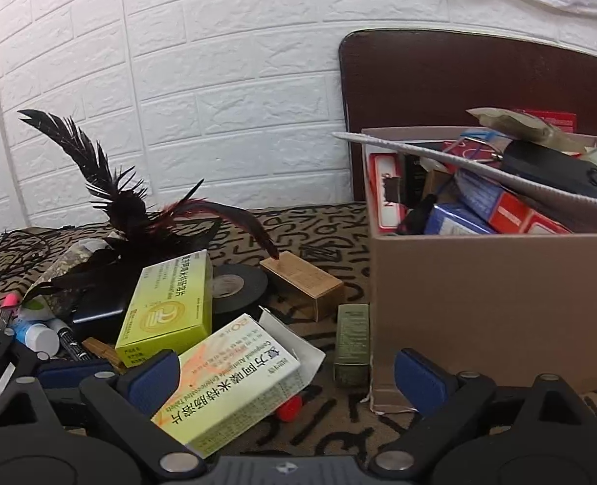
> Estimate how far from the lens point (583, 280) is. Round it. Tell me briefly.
Maybe 13 cm.
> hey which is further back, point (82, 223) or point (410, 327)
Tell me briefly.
Point (82, 223), I'd say.
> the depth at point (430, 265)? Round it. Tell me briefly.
Approximately 14 cm.
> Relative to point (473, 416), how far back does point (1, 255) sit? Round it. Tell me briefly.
About 41 cm further away.
